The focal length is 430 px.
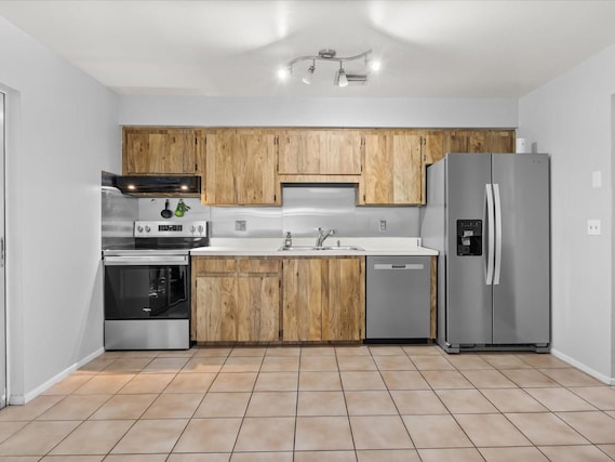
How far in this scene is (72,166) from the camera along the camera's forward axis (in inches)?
134

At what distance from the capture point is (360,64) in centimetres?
342

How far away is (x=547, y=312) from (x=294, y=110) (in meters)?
3.00

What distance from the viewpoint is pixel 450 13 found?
257cm

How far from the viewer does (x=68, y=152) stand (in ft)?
11.0

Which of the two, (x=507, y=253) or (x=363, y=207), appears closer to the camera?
(x=507, y=253)

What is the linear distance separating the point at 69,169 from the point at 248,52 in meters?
1.65

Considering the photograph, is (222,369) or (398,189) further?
(398,189)

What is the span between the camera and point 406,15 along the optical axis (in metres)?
2.60

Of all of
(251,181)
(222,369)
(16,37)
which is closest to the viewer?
(16,37)

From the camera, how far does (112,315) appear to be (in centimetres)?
396

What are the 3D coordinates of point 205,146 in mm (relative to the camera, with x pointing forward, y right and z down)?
(4312, -1013, -841)

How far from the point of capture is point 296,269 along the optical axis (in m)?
4.04

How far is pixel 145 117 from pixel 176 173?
63 centimetres

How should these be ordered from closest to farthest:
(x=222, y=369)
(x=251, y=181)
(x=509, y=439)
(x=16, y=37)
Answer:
(x=509, y=439)
(x=16, y=37)
(x=222, y=369)
(x=251, y=181)

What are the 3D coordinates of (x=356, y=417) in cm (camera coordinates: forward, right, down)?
(257, 29, 111)

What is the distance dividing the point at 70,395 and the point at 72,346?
0.56 meters

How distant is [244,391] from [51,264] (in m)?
1.66

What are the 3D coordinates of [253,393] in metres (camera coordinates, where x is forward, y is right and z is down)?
(2.96, -0.37, 1.11)

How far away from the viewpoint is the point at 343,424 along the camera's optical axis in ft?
8.13

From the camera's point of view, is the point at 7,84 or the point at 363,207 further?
the point at 363,207

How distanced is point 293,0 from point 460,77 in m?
1.90

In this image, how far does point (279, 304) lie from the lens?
4.04m
